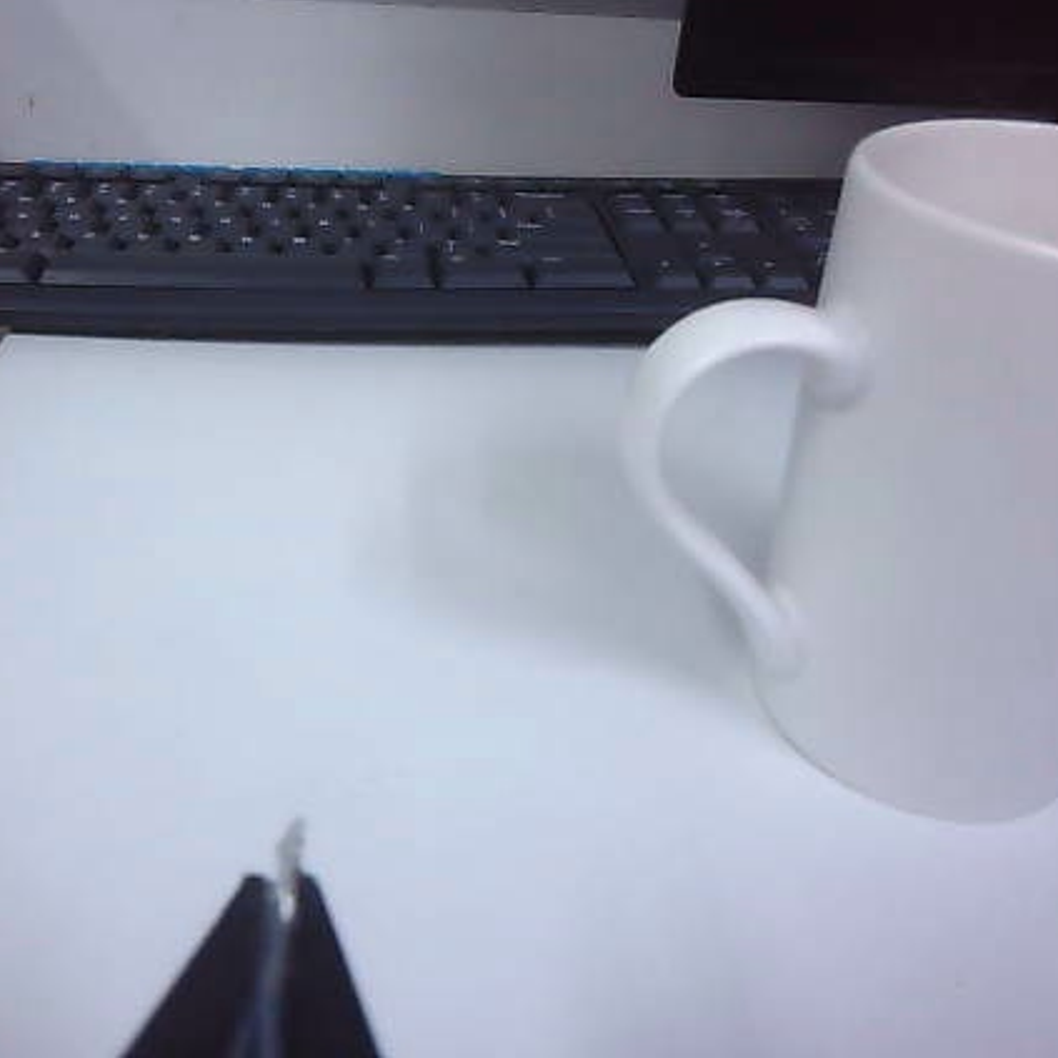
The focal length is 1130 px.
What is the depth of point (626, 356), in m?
0.406
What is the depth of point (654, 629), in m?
0.281
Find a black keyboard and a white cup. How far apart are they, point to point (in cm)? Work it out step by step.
Black keyboard: at (38, 246), depth: about 40.8 cm
White cup: at (956, 609), depth: about 20.8 cm
Gap in the image plane: about 25.2 cm
Depth gap = 40.8 - 20.8 = 20.0 cm
Straight-line distance = sqrt(gap in the image plane^2 + depth gap^2) = sqrt(25.2^2 + 20.0^2) = 32.2 cm
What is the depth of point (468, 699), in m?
0.257
